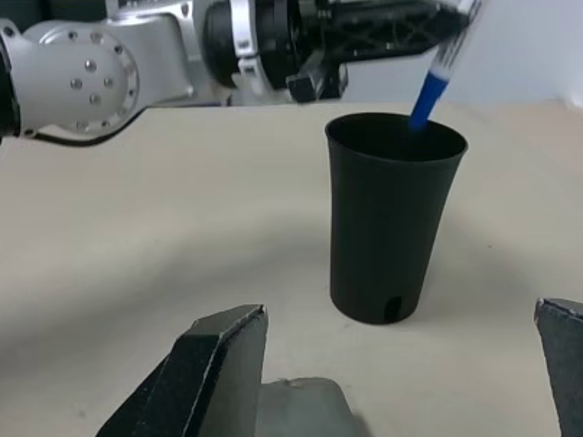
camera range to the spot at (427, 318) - 0.34m.
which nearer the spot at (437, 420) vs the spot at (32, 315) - The spot at (437, 420).
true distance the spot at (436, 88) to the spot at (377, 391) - 0.16m.
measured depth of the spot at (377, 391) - 0.29m.
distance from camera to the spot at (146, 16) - 0.32m.
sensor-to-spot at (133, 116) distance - 0.32m.
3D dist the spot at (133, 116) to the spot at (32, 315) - 0.13m.
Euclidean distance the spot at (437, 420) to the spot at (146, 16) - 0.26m.
